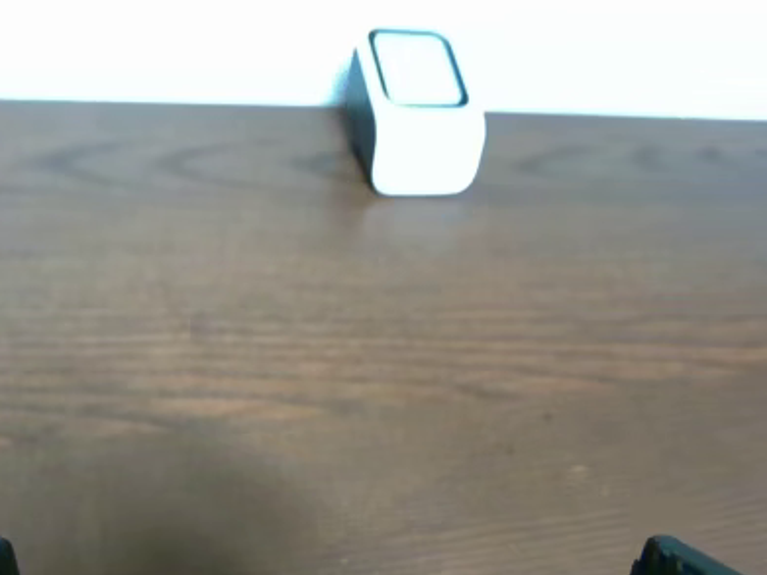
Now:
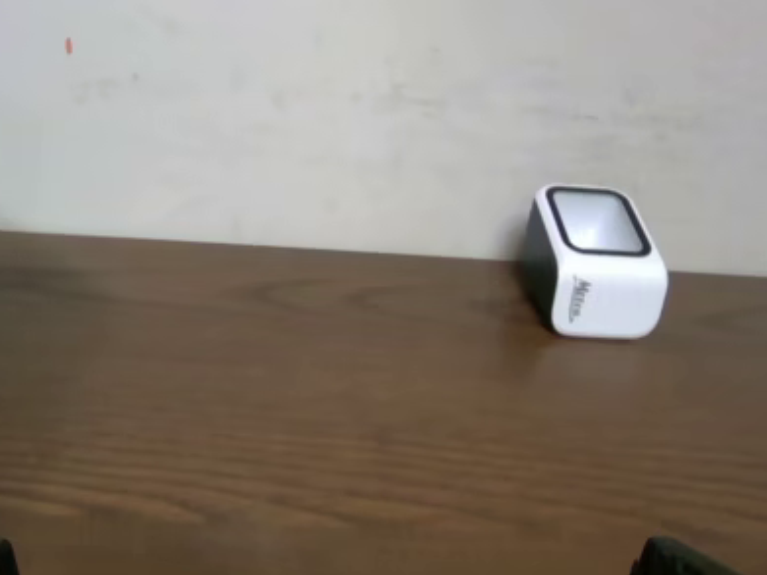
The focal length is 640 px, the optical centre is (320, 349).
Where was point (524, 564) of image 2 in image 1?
[333, 445]
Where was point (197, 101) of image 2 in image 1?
out of view
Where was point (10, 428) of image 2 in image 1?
out of view
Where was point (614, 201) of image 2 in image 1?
[435, 43]
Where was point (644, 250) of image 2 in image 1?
[462, 100]
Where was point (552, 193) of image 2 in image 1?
[374, 36]
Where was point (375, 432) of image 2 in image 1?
[191, 323]
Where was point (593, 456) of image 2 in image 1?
[404, 326]
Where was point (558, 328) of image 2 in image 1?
[378, 190]
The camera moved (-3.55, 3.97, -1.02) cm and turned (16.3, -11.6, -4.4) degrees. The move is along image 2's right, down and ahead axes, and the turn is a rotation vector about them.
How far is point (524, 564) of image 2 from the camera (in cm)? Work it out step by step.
Match in image 1: (333, 445)
Lens distortion: small
Without the rotation = (333, 445) rotated by (-16.3, 11.6, 4.4) degrees = (457, 657)
Shift in y = 657 - 564 = 93 px
Pixels from centre = 657 - 349 = 308 px
Depth = (focal length · move down - pixels from centre · move ahead) / shift = (640 · 3.97 - 308 · (-1.02)) / 93 = (2540.8 - (-314.16)) / 93 = 2854.96 / 93 = 30.7 cm
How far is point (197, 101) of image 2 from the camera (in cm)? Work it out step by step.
Match in image 1: out of view, so can't triangulate
Depth by eye ≈ 53.5 cm
